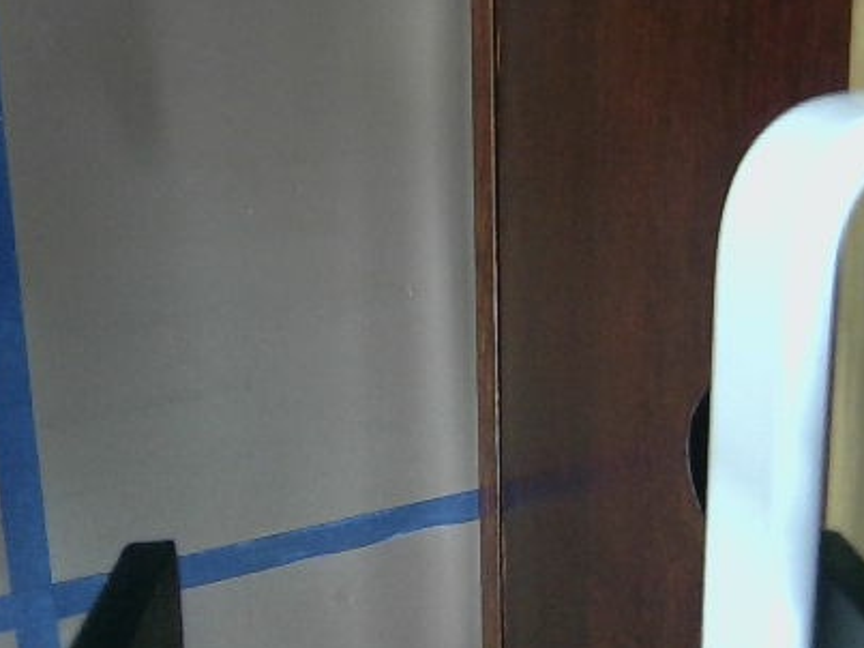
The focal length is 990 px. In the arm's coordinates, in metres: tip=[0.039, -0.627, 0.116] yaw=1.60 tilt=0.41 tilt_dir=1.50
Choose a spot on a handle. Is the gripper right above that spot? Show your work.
Handle: pixel (809, 166)
Spot straight below the gripper: (274, 357)
Offset right in the picture ≈ 0.024 m
Offset up in the picture ≈ 0.066 m
Picture right, in the arm's axes = (cos(yaw), sin(yaw)) = (cos(1.60), sin(1.60)) = (-0.029, 1.000)
Picture up, in the arm's axes = (-sin(yaw), cos(yaw)) = (-1.000, -0.029)
Move = offset right × picture right + offset up × picture up = 0.024 × (-0.029, 1.000) + 0.066 × (-1.000, -0.029) = (-0.067, 0.022) m
Target = tip + move = (0.039, -0.627) + (-0.067, 0.022) = (-0.028, -0.605) m
Distance to move = √((-0.067)² + 0.022²) = 0.071 m
Lined up (within 0.02 m)? 0.071 ≥ 0.02, so no
